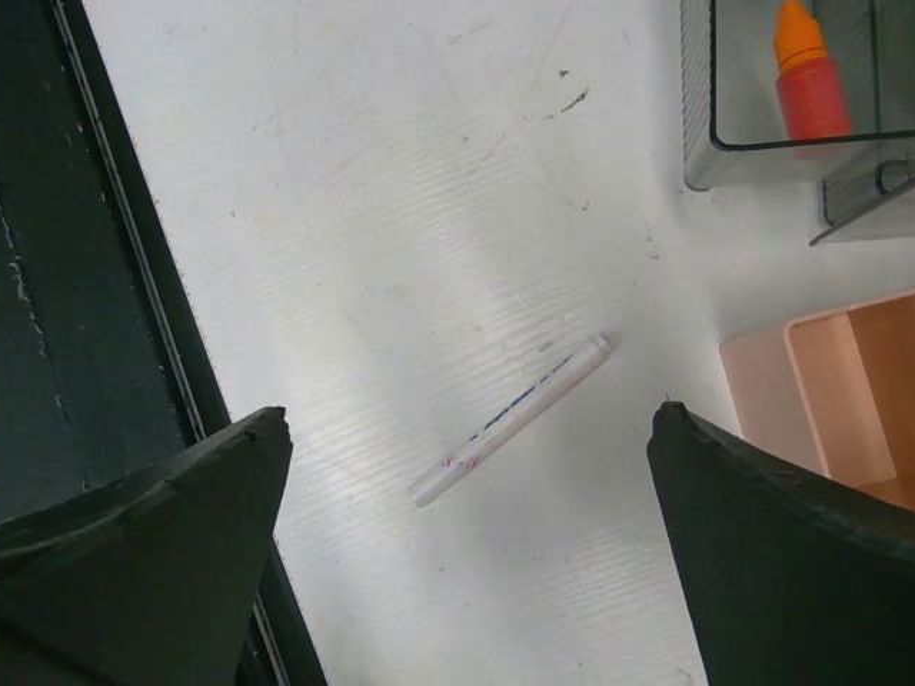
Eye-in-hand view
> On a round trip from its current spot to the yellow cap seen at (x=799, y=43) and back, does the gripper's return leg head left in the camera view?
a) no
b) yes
b
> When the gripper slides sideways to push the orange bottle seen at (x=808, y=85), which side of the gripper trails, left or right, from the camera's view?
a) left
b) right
a
